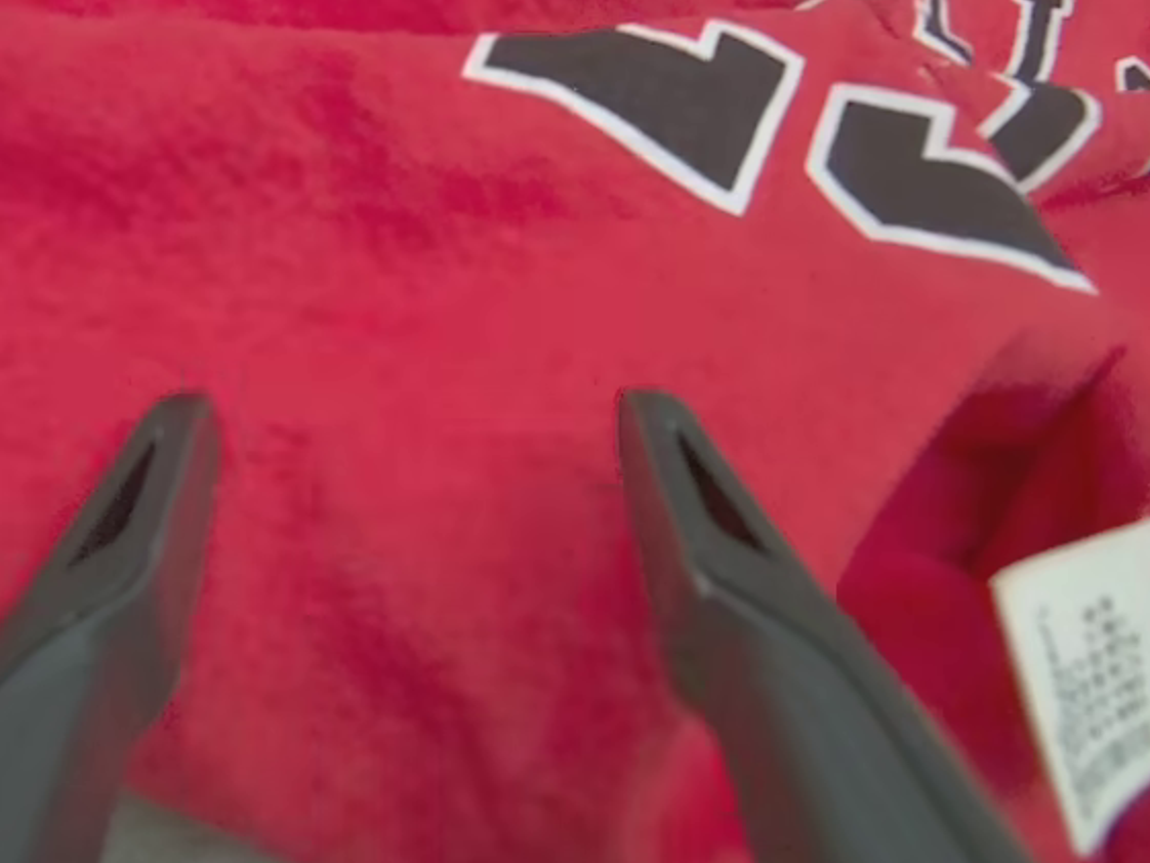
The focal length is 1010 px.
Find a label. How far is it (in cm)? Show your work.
Position in the image: (1089, 685)
Edges: (1072, 543), (1140, 794)
Apparent span = √((1140 − 1072)² + (794 − 543)²) = 260 px
Actual span ≈ 2.8 cm
Distance = focal length × actual span ÷ apparent span = 1010 × 2.8 ÷ 260 = 10.9 cm
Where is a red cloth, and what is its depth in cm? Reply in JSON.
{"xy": [359, 76], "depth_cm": 12.9}
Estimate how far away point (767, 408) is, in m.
0.118
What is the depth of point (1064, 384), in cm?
12.6
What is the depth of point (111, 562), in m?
0.082
